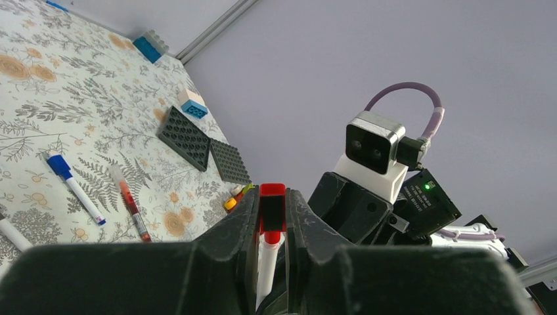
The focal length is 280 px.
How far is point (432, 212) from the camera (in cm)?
27.0
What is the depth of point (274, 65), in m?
0.841
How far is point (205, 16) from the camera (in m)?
0.819
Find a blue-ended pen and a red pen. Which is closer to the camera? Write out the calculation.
Blue-ended pen: at (58, 165), depth ≈ 34.8 cm
Red pen: at (115, 170), depth ≈ 42.4 cm
Comparison: 34.8 < 42.4
Closer: blue-ended pen
